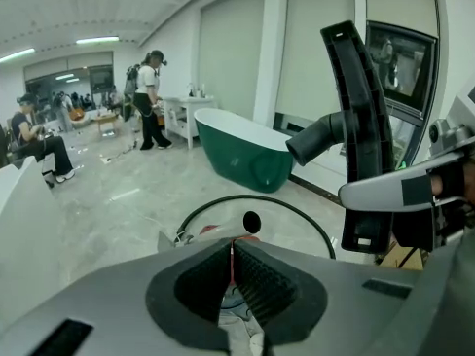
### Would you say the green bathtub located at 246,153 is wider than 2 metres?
no

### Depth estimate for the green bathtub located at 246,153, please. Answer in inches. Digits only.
51.8

